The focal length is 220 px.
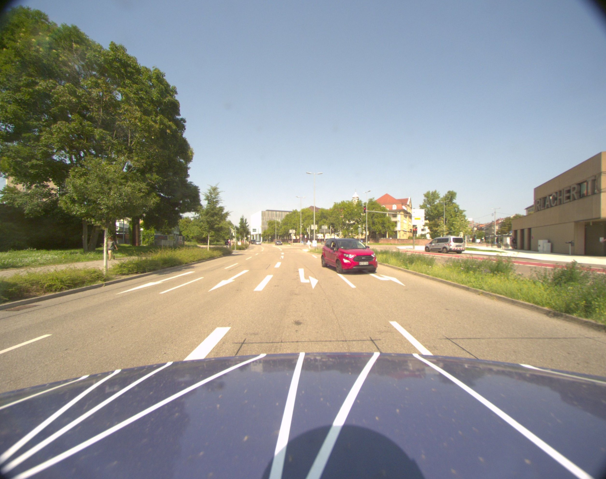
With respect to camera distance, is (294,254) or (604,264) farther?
(294,254)

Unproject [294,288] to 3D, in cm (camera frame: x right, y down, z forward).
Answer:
(-32, 171, 770)

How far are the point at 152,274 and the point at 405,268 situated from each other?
12.6 meters

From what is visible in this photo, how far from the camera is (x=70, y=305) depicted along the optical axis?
6213mm

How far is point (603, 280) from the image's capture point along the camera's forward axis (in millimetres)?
5046

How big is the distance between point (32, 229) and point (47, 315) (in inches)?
1087

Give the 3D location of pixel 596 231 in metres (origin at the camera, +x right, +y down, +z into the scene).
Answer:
(23.49, -0.65, 17.66)

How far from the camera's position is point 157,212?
2222 cm

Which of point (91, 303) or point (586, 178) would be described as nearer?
point (91, 303)

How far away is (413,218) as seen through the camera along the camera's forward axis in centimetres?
3297

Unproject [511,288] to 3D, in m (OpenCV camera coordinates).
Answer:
(5.41, 1.26, 5.71)

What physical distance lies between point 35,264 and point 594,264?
33.4 m

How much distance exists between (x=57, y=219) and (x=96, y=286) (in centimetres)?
2331

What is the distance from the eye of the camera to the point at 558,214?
831 inches

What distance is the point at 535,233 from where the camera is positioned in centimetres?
2612

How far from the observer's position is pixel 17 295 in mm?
5998

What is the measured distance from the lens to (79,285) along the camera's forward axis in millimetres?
7508

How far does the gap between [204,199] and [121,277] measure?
11.8 meters

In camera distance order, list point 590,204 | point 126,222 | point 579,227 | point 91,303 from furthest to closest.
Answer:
1. point 579,227
2. point 590,204
3. point 126,222
4. point 91,303

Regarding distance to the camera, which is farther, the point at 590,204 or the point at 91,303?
the point at 590,204

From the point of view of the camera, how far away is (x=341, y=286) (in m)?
7.80

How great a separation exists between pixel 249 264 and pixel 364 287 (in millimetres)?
10256

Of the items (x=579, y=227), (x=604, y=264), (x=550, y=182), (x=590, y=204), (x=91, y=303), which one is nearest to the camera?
(x=91, y=303)
